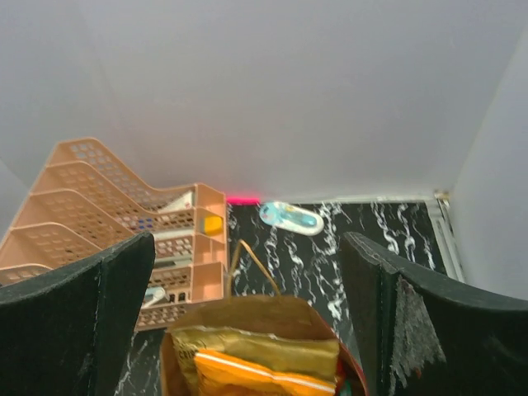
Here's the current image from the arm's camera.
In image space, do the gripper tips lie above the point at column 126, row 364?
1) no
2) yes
2) yes
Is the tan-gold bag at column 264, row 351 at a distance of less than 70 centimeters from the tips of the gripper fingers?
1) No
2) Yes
2) Yes
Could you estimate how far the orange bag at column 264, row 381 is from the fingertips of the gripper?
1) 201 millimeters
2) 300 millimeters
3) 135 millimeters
2) 300 millimeters
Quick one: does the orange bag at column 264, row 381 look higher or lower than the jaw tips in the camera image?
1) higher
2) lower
2) lower
